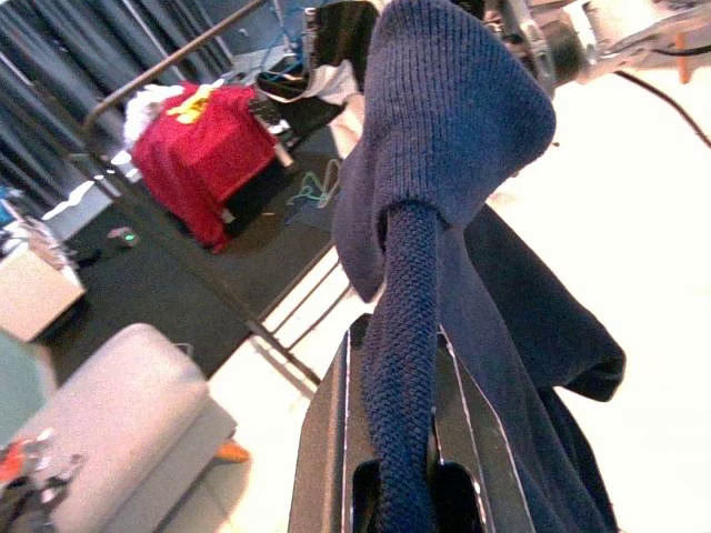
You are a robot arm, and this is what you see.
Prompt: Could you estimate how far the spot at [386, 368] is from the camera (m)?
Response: 0.072

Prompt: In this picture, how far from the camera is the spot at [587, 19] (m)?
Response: 0.352

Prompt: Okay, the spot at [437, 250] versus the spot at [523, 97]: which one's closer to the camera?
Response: spot at [437, 250]

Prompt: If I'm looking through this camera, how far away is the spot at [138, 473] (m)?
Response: 0.985

